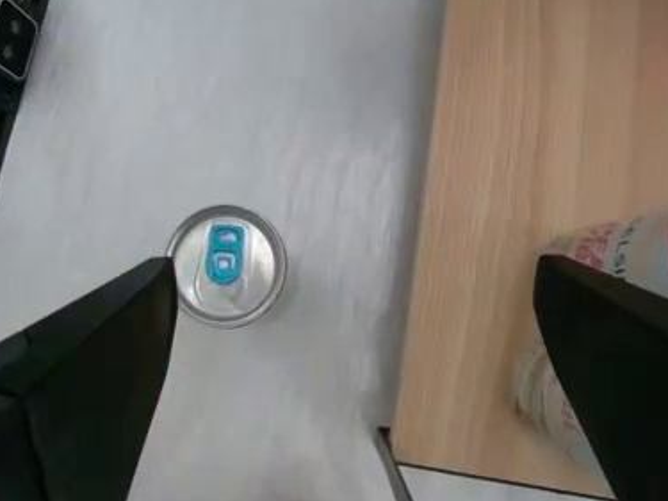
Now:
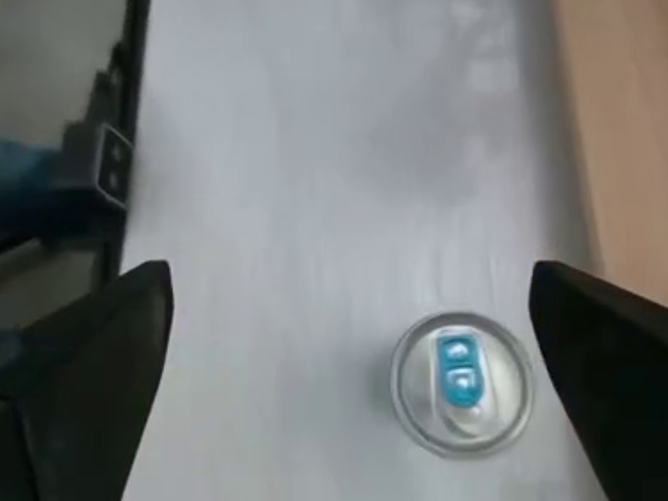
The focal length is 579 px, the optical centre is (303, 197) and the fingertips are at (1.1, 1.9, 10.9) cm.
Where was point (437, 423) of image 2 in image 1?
[199, 296]
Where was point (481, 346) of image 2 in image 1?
[247, 236]
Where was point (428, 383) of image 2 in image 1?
[197, 261]
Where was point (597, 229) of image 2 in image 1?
[427, 176]
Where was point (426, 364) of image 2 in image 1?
[199, 245]
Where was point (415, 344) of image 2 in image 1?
[195, 228]
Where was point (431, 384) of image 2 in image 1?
[200, 263]
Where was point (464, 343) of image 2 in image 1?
[234, 232]
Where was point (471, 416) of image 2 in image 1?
[225, 292]
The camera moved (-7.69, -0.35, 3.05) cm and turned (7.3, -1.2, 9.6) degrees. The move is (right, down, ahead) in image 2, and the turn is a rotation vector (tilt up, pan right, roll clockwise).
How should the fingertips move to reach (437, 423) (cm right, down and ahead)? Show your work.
Same point in image 1: (199, 296)
Lens distortion: small
Corrected for the turn = (199, 296) rotated by (-7.3, 1.2, -9.6) degrees = (233, 389)
Shift in x = 233 - 437 = -204 px
Pixels from centre = 233 - 303 = -70 px
Depth = (focal length * move right - pixels from centre * move ahead) / shift = (579 * (-7.69) - (-70) * 3.05) / (-204) = (-4452.51 - (-213.5)) / (-204) = -4239.01 / (-204) = 20.8 cm
Right of the camera = (x - centre x) * depth / focal length = (437 - 303) * 20.8 / 579 = 4.8 cm
Down from the camera = (y - centre y) * depth / focal length = (423 - 197) * 20.8 / 579 = 8.1 cm
From the fingertips = (right, down, depth) - fingertips = (4.8, 8.1, 20.8) - (1.1, 1.9, 10.9) = (3.7, 6.2, 9.9) cm
Between the fingers? no
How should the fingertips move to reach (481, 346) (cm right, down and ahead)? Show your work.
Same point in image 1: (247, 236)
Lens distortion: small
Corrected for the turn = (247, 236) rotated by (-7.3, 1.2, -9.6) degrees = (272, 319)
Shift in x = 272 - 481 = -209 px
Pixels from centre = 272 - 303 = -31 px
Depth = (focal length * move right - pixels from centre * move ahead) / shift = (579 * (-7.69) - (-31) * 3.05) / (-209) = (-4452.51 - (-94.55)) / (-209) = -4357.96 / (-209) = 20.9 cm
Right of the camera = (x - centre x) * depth / focal length = (481 - 303) * 20.9 / 579 = 6.4 cm
Down from the camera = (y - centre y) * depth / focal length = (346 - 197) * 20.9 / 579 = 5.4 cm
From the fingertips = (right, down, depth) - fingertips = (6.4, 5.4, 20.9) - (1.1, 1.9, 10.9) = (5.3, 3.5, 10.0) cm
Between the fingers? no
